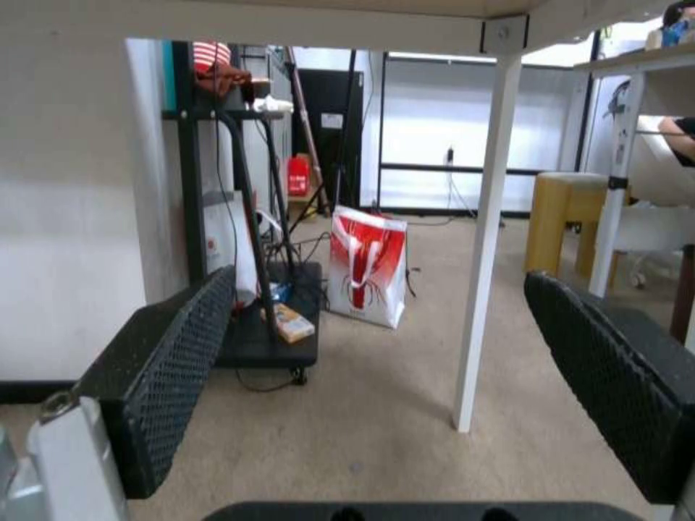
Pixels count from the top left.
the black rack at (252,228) camera depth: 0.991 m
excess range of the surface at (378,153) relative to the surface at (444,451): 1.854 m
camera distance the surface at (516,352) minus the surface at (137,58): 0.441 m
camera depth of the surface at (659,82): 1.113 m
